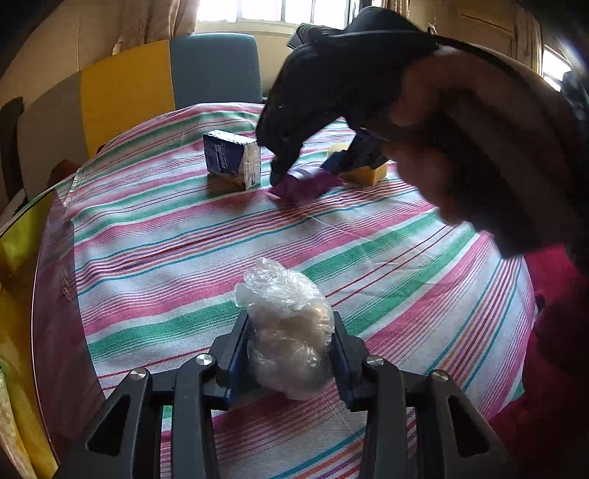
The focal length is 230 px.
What's the distance between point [125, 321] and point [119, 189], in millimetres? Number only.
Answer: 210
Judge whether point [345, 390] lies more than 90 mm away from the camera. Write 1 for yes and 0 for no.
Answer: 0
What's the camera depth reading for point [152, 241], in millimetres? Number only.
Answer: 164
What distance is there between point [152, 241] and point [305, 219], in millimetres? Number only.
Answer: 133
Would point [341, 339] be more than 60 mm from the camera in this shot? Write 1 for yes and 0 for no.
Answer: 1
which is nearer, point [119, 189] or point [305, 219]
Answer: point [305, 219]
If I'm looking through this camera, how far away is point [229, 70], in millimetres? Number only.
Answer: 649
